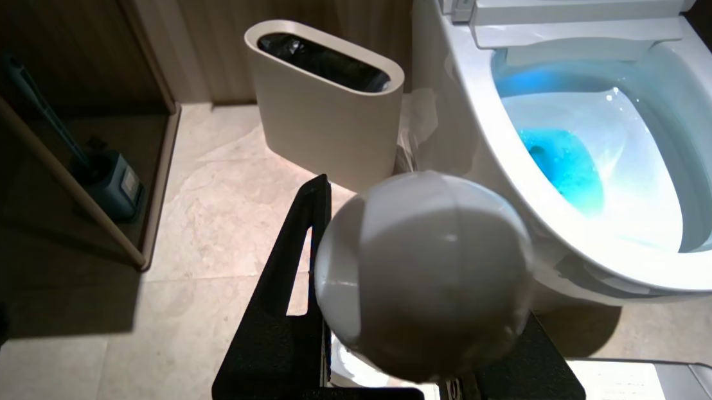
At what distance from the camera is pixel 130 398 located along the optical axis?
28.18 inches

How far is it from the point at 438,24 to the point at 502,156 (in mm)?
274

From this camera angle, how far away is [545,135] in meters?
0.79

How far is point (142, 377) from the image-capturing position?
0.73 metres

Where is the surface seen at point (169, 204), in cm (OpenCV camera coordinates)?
(-42.8, 0.9, 93.3)

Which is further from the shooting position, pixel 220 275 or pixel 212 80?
pixel 212 80

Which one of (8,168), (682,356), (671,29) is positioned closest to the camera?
(671,29)

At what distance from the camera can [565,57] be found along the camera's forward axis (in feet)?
2.19

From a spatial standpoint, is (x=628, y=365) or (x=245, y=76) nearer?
(x=628, y=365)

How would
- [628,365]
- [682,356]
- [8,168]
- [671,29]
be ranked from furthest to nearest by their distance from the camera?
[8,168] > [682,356] > [671,29] > [628,365]

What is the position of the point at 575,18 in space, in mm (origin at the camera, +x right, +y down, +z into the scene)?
(328, -272, 641)

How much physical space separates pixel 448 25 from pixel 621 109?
342 millimetres

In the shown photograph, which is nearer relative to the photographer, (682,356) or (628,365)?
(628,365)

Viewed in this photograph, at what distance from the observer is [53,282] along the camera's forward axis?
82.5 centimetres

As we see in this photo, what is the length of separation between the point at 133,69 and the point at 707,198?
1.13m

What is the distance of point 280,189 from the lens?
96.4cm

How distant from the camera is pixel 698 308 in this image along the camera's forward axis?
0.84 metres

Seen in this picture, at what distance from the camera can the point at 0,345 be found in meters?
0.76

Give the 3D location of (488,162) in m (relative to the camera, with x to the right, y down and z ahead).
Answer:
(0.167, -0.048, 0.538)

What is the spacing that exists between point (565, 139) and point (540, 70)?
14.4cm

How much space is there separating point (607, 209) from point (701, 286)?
0.27 meters

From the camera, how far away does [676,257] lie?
458 mm

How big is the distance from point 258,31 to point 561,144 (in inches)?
24.15
